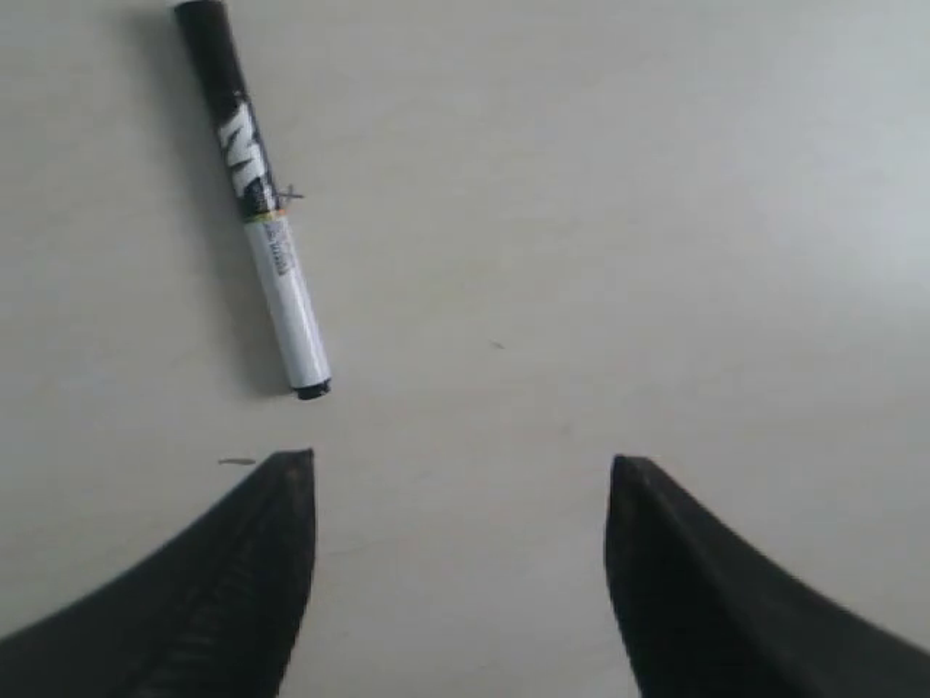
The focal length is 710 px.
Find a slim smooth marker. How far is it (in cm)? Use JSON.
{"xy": [298, 319], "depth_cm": 26.2}
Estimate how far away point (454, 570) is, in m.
0.32
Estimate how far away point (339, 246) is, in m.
0.28
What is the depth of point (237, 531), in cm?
8.8
